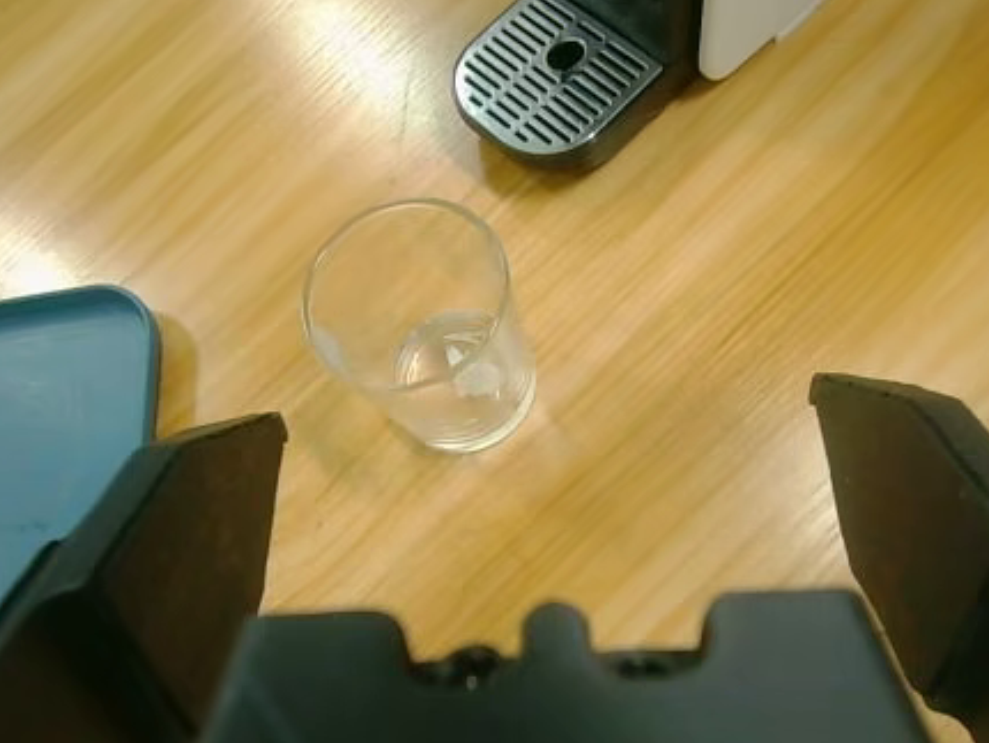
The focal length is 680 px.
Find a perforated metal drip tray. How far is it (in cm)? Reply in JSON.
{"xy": [553, 86], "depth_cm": 31.1}
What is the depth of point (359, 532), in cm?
29.7
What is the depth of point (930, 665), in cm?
8.7
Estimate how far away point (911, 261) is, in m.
0.29
